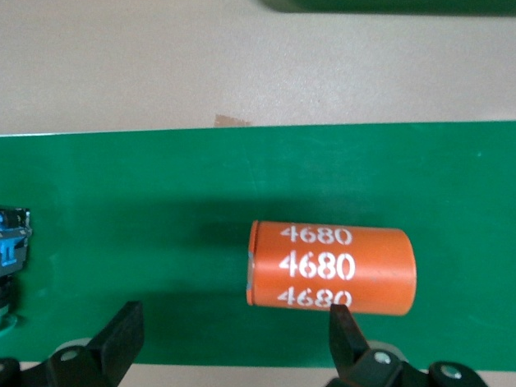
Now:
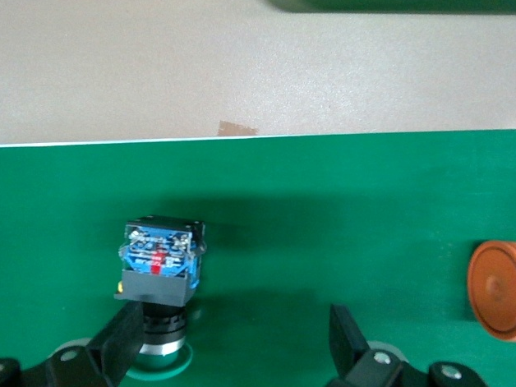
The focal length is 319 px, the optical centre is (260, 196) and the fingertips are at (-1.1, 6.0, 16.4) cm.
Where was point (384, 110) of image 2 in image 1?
[370, 104]
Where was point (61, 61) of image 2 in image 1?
[63, 57]
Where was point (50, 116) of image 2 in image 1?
[53, 109]
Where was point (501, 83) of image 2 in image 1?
[476, 80]
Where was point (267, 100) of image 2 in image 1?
[260, 95]
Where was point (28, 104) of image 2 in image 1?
[31, 98]
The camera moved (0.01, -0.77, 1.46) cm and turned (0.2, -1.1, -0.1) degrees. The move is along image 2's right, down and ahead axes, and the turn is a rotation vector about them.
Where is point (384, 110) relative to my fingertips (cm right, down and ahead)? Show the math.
Match in image 1: (370, 104)
Lens distortion: small
Corrected for the turn = (370, 104) rotated by (-0.2, 1.1, 0.1) degrees = (377, 105)
Shift in x = 377 - 384 = -7 px, too small to triangulate
Depth by eye ≈ 22.5 cm
Right of the camera ≈ 8.9 cm
Down from the camera ≈ -6.1 cm
From the fingertips = (right, down, depth) - fingertips = (8.9, -6.1, 22.5) - (-1.1, 6.0, 16.4) = (10.0, -12.1, 6.1) cm
Between the fingers? no
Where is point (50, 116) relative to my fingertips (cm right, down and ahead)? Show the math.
Match in image 1: (53, 109)
Lens distortion: small
Corrected for the turn = (53, 109) rotated by (-0.2, 1.1, 0.1) degrees = (62, 111)
Shift in x = 62 - 50 = 12 px
Pixels from centre = 62 - 260 = -198 px
Depth = (focal length * move right - pixels from centre * move ahead) / shift = (319 * 0.01 - (-198) * 1.46) / 12 = (3.19 - (-289.08)) / 12 = 292.27 / 12 = 24.4 cm
Right of the camera ≈ -16.3 cm
Down from the camera ≈ -6.2 cm
From the fingertips = (right, down, depth) - fingertips = (-16.3, -6.2, 24.4) - (-1.1, 6.0, 16.4) = (-15.2, -12.2, 8.0) cm
Between the fingers? no
